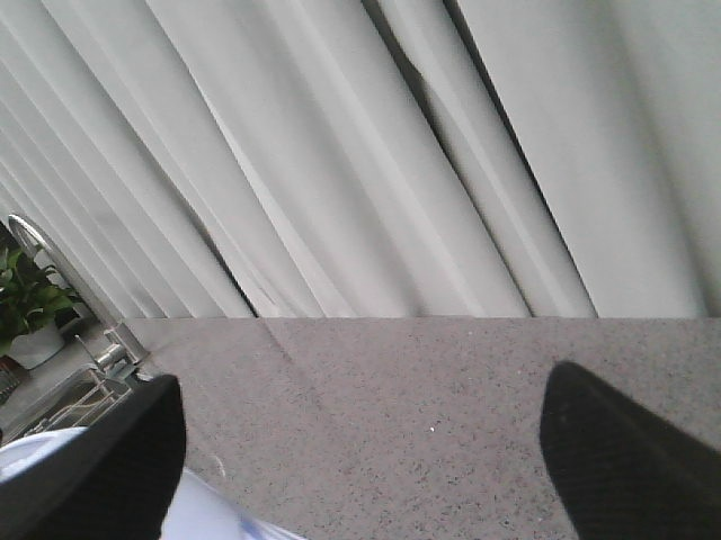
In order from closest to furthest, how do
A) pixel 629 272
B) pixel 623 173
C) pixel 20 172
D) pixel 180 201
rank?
1. pixel 623 173
2. pixel 629 272
3. pixel 180 201
4. pixel 20 172

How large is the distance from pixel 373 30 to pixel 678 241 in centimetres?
34.1

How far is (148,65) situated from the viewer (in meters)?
0.776

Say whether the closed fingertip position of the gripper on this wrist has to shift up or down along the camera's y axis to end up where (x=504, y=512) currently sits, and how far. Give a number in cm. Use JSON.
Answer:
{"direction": "down", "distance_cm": 15.9}

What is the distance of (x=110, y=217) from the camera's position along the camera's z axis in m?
1.245

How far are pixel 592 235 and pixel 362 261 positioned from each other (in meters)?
0.324

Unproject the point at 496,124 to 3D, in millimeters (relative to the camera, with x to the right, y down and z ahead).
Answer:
(121, -124, 509)

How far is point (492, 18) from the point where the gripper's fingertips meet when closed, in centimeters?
40.7

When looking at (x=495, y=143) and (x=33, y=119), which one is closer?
(x=495, y=143)

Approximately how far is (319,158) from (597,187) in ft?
1.129

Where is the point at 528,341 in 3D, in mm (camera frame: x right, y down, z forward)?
(173, 88, 583)

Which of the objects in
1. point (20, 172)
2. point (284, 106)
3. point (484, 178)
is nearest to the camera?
point (484, 178)

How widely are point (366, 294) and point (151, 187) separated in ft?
1.610

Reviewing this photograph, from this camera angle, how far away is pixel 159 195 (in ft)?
3.351

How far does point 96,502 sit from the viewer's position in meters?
0.080

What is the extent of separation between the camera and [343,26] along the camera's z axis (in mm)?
539

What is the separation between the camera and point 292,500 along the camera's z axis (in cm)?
54.9

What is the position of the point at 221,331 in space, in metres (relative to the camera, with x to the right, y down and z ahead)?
(-0.288, 0.147, 1.109)

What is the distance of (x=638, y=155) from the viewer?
0.458 m

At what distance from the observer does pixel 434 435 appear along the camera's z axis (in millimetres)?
528

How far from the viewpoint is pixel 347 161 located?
27.42 inches

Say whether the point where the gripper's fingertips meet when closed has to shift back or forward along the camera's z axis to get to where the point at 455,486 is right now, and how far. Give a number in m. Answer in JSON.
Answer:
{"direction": "forward", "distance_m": 0.343}

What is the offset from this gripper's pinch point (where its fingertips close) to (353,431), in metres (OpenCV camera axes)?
(-0.013, 0.155, 0.479)

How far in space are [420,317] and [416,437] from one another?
22.8 cm

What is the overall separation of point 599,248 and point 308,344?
1.556 ft

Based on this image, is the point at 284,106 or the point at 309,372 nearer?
the point at 284,106

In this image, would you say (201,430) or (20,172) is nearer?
(201,430)
